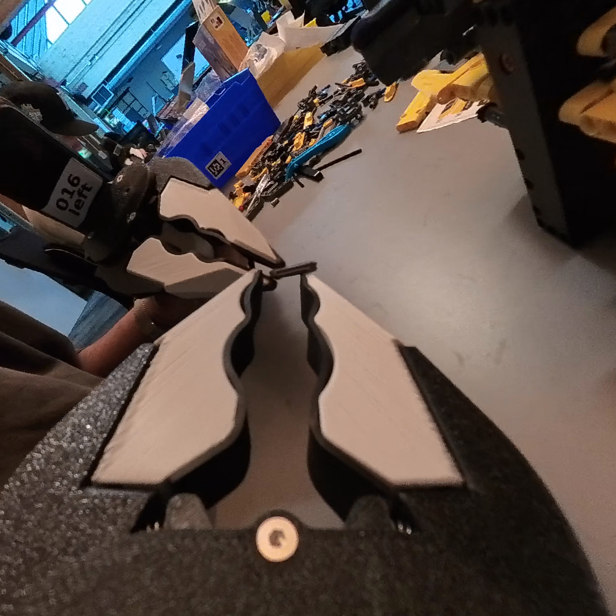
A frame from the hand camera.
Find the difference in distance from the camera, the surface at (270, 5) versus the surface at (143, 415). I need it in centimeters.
392.2
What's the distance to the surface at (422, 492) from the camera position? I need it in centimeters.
6.4
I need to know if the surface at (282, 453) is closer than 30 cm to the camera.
Yes.
